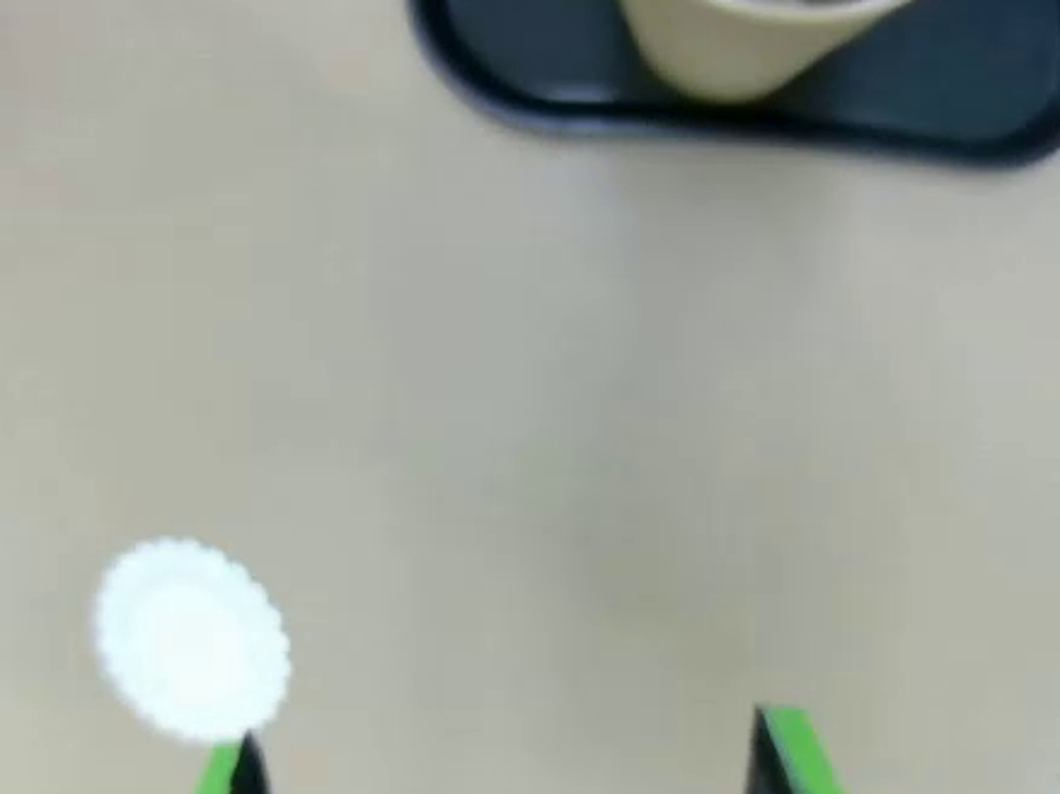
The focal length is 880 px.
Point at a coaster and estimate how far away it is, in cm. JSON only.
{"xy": [189, 635], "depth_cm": 38.9}
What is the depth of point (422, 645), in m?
0.365
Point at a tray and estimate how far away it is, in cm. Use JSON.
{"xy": [494, 30], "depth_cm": 30.3}
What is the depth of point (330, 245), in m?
0.336
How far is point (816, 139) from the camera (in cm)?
28.3
